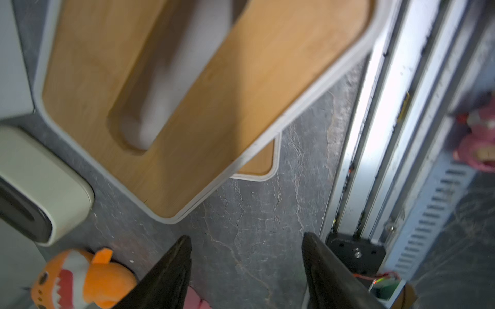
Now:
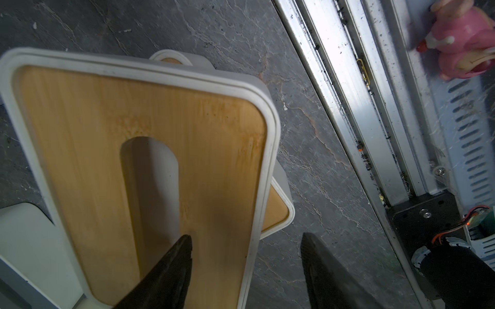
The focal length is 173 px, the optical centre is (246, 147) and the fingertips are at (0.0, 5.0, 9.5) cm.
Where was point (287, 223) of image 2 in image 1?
[264, 179]
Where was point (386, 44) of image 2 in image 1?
[438, 96]
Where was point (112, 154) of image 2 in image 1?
out of view
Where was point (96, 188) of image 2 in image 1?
out of view
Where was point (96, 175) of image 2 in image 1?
out of view
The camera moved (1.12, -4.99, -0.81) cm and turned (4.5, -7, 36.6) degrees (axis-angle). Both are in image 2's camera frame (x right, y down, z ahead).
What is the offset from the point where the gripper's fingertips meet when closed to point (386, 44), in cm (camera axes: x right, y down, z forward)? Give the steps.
Match in image 1: (438, 96)
Lens distortion: small
Corrected for the turn = (438, 96) rotated by (-4.5, 7, -36.6) degrees = (405, -15)
Shift in y = -15 - 44 = -59 px
Pixels from centre = -15 - 147 = -162 px
Depth = (focal length × move down - pixels from centre × move ahead) / shift = (173 × (-4.99) - (-162) × (-0.81)) / (-59) = (-863.27 - 131.22) / (-59) = -994.49 / (-59) = 16.9 cm
Right of the camera ≈ 13.7 cm
Down from the camera ≈ -9.5 cm
Offset = (right, down, depth) - fingertips = (13.7, -9.5, 16.9) - (0.0, 5.0, 9.5) = (13.7, -14.5, 7.4) cm
Would closing now pinch that exact spot? no
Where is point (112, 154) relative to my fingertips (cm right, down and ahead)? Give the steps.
Match in image 1: out of view, so can't triangulate
Depth ≈ 9.0 cm
Right of the camera = (x - centre x) × depth / focal length = (112 - 246) × 9.0 / 173 = -7.0 cm
Down from the camera = (y - centre y) × depth / focal length = (154 - 147) × 9.0 / 173 = 0.4 cm
Offset = (right, down, depth) - fingertips = (-7.0, 0.4, 9.0) - (0.0, 5.0, 9.5) = (-7.0, -4.6, -0.5) cm
Would closing now pinch that exact spot? no
